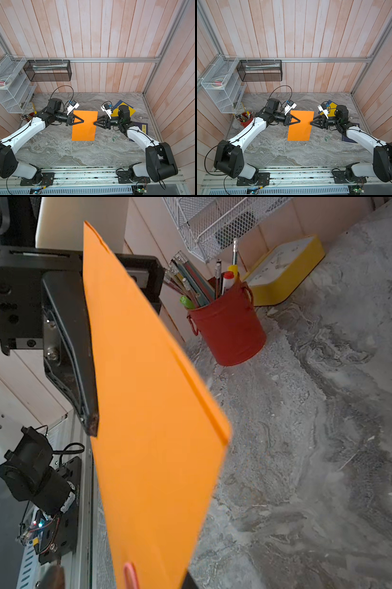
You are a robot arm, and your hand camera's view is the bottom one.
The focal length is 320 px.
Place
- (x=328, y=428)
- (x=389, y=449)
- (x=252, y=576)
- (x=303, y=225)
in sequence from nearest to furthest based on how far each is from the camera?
(x=252, y=576) → (x=389, y=449) → (x=328, y=428) → (x=303, y=225)

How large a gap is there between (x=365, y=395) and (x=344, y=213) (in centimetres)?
48.2

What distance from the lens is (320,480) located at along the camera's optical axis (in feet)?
1.209

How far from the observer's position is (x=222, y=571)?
0.342 metres

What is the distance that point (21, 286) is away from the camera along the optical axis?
0.510 feet

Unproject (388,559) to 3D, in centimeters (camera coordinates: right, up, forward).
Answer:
(14.5, -12.3, 29.6)

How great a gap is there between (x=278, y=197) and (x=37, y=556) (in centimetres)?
69.3

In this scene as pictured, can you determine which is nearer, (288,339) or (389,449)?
(389,449)

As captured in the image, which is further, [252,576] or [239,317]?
[239,317]

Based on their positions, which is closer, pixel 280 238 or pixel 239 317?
pixel 239 317

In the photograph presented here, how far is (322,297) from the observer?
23.55 inches

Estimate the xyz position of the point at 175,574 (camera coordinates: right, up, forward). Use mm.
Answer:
(-4, -32, 61)

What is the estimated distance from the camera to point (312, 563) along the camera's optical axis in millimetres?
314

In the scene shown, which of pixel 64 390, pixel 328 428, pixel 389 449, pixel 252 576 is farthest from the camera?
pixel 328 428

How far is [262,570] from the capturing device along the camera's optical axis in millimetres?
327

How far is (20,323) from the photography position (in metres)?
0.172

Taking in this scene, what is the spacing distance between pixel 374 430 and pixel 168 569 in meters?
0.367

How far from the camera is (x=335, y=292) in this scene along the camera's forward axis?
59.3 cm

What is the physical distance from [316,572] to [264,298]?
473mm

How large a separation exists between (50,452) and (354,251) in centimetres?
61.6

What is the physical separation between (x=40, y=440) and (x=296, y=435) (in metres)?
0.359

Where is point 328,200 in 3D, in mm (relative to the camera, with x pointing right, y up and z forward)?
(249, 357, 729)

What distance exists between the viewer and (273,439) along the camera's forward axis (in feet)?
1.422
